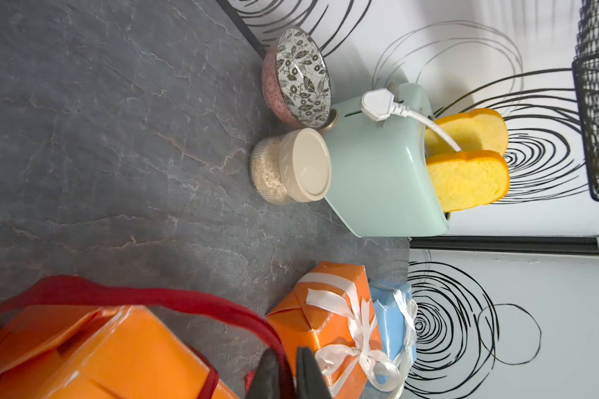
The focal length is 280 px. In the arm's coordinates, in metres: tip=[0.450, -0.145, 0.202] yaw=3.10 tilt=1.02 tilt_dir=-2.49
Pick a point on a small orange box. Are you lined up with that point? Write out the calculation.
Small orange box: pixel (83, 375)
Spot straight below the gripper: (88, 285)
Offset right in the picture ≈ -0.032 m
Offset up in the picture ≈ -0.017 m
Picture right, in the arm's axes = (cos(yaw), sin(yaw)) = (cos(3.10), sin(3.10)) = (-0.999, 0.042)
Picture up, in the arm's axes = (-sin(yaw), cos(yaw)) = (-0.042, -0.999)
Move = offset right × picture right + offset up × picture up = -0.032 × (-0.999, 0.042) + (-0.017) × (-0.042, -0.999) = (0.033, 0.016) m
Goal = tip + move = (0.450, -0.145) + (0.033, 0.016) = (0.483, -0.129) m
Distance to move = √(0.033² + 0.016²) = 0.037 m
Lined up (within 0.02 m)? 0.037 ≥ 0.02, so no
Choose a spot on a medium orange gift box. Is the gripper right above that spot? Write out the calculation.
Medium orange gift box: pixel (324, 318)
Spot straight below the gripper: (88, 285)
Offset right in the picture ≈ 0.207 m
Offset up in the picture ≈ -0.055 m
Picture right, in the arm's axes = (cos(yaw), sin(yaw)) = (cos(3.10), sin(3.10)) = (-0.999, 0.042)
Picture up, in the arm's axes = (-sin(yaw), cos(yaw)) = (-0.042, -0.999)
Move = offset right × picture right + offset up × picture up = 0.207 × (-0.999, 0.042) + (-0.055) × (-0.042, -0.999) = (-0.204, 0.064) m
Goal = tip + move = (0.450, -0.145) + (-0.204, 0.064) = (0.246, -0.081) m
Distance to move = √((-0.204)² + 0.064²) = 0.214 m
Lined up (within 0.02 m)? 0.214 ≥ 0.02, so no
